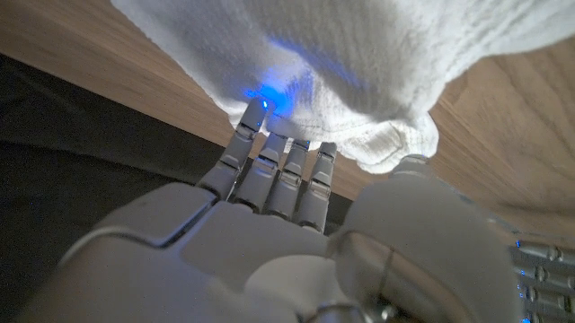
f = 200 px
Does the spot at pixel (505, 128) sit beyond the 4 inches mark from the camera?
yes
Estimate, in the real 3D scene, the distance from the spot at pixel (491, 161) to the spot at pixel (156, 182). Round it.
17 inches
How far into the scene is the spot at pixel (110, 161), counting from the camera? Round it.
12 inches
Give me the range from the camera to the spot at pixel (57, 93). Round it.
12 inches
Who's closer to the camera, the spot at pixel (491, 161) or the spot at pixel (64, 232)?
the spot at pixel (491, 161)
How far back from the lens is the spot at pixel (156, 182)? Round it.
13 inches
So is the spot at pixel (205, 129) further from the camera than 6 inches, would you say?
yes
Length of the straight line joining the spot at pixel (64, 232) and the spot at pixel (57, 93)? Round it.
7 inches
